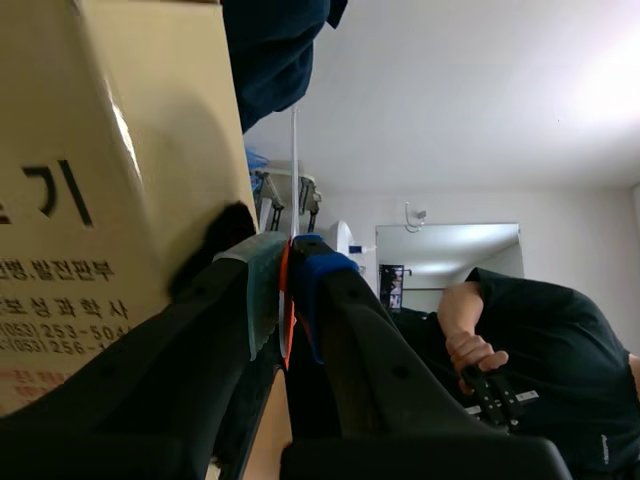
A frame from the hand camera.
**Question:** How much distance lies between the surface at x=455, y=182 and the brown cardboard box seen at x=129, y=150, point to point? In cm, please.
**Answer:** ~248.4 centimeters

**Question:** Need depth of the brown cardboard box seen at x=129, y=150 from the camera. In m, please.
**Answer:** I'd estimate 0.108 meters.

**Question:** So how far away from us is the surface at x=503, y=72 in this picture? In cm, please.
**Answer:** Looks like 136.9 centimeters.

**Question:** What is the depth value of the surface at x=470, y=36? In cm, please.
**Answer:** It's about 120.8 centimeters away.

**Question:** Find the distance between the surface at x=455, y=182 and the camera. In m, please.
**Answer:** Roughly 2.419 meters from the viewpoint.

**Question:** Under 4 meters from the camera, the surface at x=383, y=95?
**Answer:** yes

